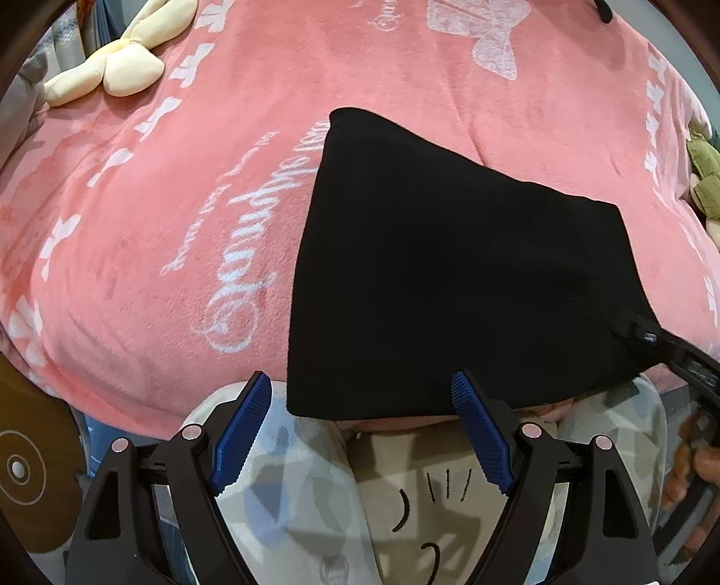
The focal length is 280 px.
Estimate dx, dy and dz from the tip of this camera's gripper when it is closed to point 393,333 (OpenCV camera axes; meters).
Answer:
(0.015, -0.019, 0.005)

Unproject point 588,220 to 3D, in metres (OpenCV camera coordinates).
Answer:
(0.195, -0.069, 0.173)

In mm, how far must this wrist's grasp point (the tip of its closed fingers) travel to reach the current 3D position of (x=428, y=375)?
33

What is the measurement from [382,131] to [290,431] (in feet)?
0.690

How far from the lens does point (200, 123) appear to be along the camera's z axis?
315 millimetres

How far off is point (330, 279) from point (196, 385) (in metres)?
0.156

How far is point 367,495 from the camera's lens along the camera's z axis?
0.555ft

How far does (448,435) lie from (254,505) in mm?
141

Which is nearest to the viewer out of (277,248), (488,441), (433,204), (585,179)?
(488,441)

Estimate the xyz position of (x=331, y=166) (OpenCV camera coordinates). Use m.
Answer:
(-0.019, -0.084, 0.161)

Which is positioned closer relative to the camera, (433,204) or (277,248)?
(433,204)

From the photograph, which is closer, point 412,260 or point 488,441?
point 488,441

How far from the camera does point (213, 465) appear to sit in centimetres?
6.0

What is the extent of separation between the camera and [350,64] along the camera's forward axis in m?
0.350

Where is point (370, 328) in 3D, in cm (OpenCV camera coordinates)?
(0.4, 1.4, 13.4)

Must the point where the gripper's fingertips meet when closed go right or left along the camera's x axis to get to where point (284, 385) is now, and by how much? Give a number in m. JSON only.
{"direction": "left", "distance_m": 0.053}

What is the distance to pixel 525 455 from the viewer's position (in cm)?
6.3

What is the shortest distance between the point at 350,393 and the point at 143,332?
7.49 inches

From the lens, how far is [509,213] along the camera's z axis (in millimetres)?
167

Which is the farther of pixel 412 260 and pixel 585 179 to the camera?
pixel 585 179

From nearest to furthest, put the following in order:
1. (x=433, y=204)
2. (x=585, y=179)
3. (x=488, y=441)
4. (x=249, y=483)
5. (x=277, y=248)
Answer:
1. (x=488, y=441)
2. (x=249, y=483)
3. (x=433, y=204)
4. (x=277, y=248)
5. (x=585, y=179)

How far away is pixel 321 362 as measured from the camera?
0.426 feet

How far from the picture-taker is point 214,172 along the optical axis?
0.779ft

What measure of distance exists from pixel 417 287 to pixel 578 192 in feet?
1.091

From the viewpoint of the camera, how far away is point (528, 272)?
0.154m

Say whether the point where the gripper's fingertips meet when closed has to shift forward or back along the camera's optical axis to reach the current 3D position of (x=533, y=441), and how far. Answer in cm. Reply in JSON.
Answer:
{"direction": "back", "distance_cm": 6.6}

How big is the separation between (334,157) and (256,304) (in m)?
0.113
